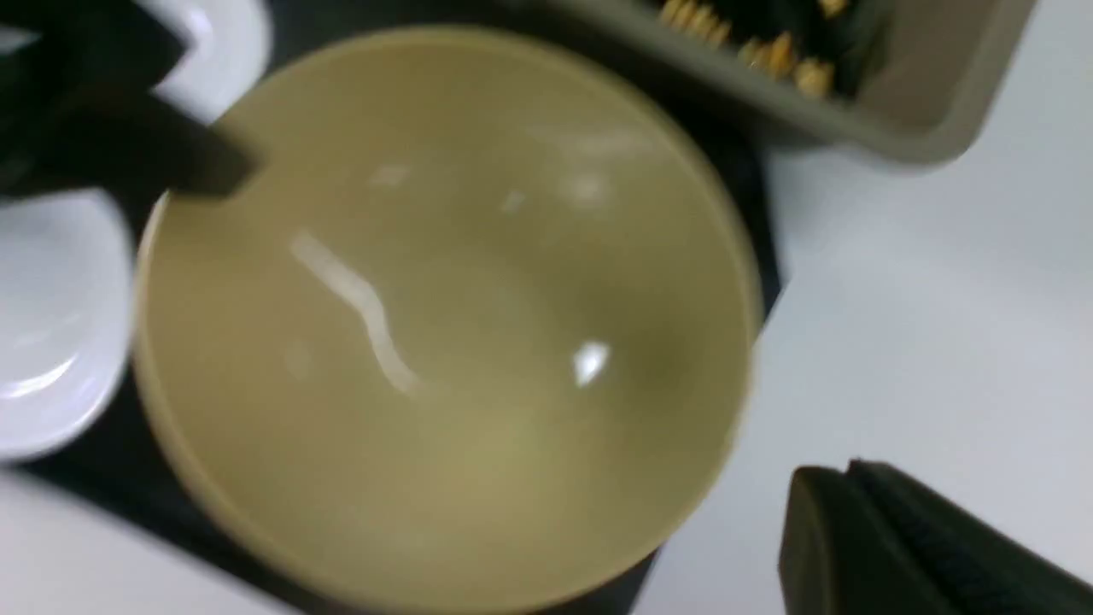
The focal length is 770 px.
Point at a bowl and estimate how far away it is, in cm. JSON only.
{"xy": [444, 315], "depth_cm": 36.1}
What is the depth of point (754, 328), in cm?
29.1
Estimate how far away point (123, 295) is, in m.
0.341
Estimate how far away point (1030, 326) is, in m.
0.393
